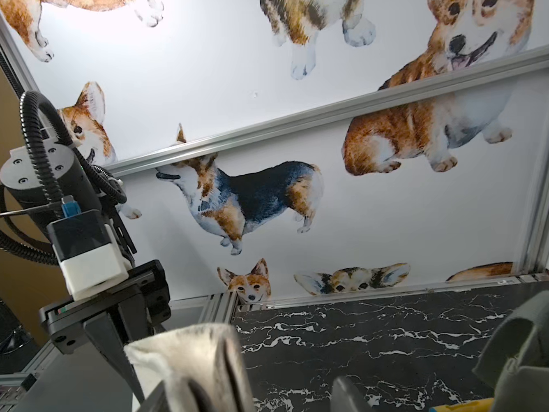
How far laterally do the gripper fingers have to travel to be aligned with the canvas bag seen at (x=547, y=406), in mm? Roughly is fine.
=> Right: 218 millimeters
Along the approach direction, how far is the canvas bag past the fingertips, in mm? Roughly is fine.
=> 70 millimeters
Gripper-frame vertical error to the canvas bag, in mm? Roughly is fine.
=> Down: 111 millimeters
